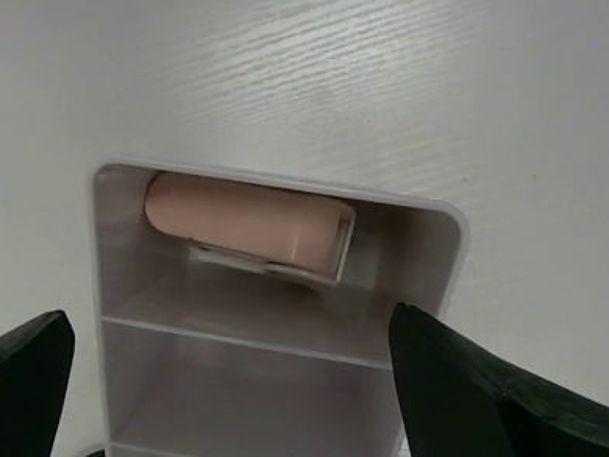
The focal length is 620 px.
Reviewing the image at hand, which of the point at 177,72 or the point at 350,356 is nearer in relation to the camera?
the point at 350,356

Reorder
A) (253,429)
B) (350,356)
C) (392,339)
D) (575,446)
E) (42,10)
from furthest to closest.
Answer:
(42,10)
(253,429)
(350,356)
(392,339)
(575,446)

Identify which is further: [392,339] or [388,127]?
[388,127]

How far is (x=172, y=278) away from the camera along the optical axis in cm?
24.4

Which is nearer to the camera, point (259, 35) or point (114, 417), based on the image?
point (114, 417)

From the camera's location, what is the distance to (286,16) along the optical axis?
278 mm

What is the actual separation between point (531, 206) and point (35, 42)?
0.787 feet

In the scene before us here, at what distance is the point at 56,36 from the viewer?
0.279 metres

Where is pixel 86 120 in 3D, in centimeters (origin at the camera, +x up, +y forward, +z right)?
(5.1, 28.3, -10.2)

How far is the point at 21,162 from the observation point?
0.285 metres

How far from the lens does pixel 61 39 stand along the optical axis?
0.916 feet

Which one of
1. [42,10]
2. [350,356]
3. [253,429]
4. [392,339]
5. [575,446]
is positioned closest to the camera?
[575,446]

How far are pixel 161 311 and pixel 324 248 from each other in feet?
0.182

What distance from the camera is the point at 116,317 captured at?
0.179 meters

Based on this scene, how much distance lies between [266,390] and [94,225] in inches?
5.45

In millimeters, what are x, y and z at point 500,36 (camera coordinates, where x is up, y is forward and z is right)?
(84, 278, 85)

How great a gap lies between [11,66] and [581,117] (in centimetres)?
26.0

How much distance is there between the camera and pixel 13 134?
28.3 cm

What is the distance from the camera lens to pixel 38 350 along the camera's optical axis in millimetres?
121

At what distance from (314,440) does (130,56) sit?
18.6 centimetres

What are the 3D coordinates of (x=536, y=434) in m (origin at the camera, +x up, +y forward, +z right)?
(-0.025, 0.077, 0.028)

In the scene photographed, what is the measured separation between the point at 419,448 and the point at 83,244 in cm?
20.9

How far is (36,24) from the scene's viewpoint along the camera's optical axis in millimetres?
279
